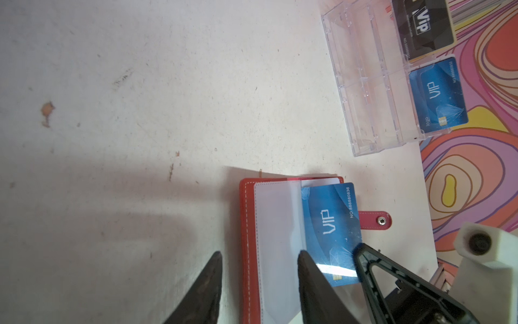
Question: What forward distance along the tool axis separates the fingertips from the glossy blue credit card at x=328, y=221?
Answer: 6.4 centimetres

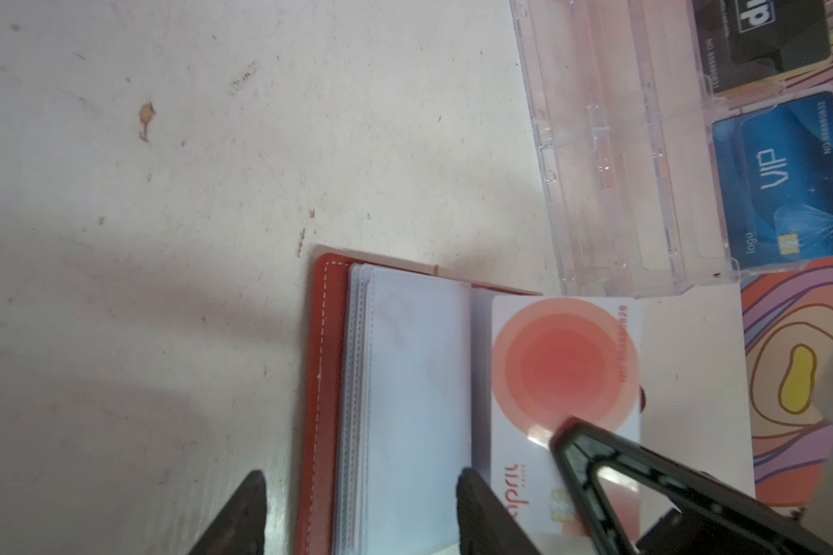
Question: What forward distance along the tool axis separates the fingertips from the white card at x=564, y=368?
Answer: 5.8 centimetres

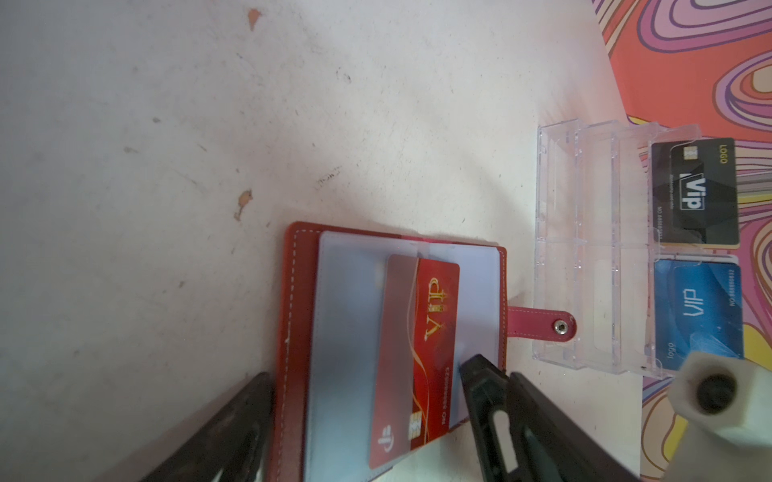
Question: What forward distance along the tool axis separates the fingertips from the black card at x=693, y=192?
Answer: 15.7 centimetres

